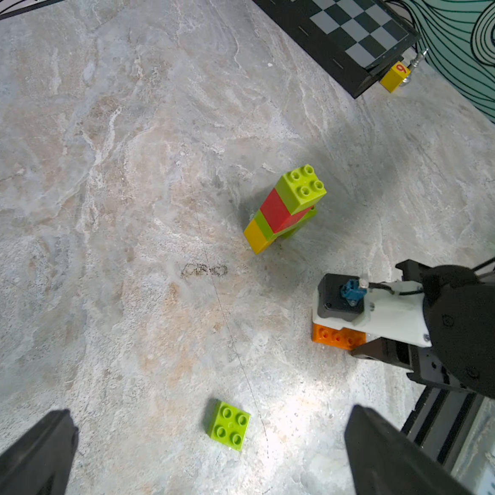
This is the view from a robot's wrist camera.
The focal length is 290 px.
Tap the long orange brick at (335, 338) on its right side, camera view. Does the long orange brick at (335, 338) end up farther or closer, relative to the loose lime green brick at (229, 425)?
[1] farther
[2] closer
Answer:
[2] closer
If you cut the photo vertically between the long orange brick at (335, 338) and the loose lime green brick at (229, 425), would the loose lime green brick at (229, 425) be on the right-hand piece?
[1] yes
[2] no
Answer:
[2] no
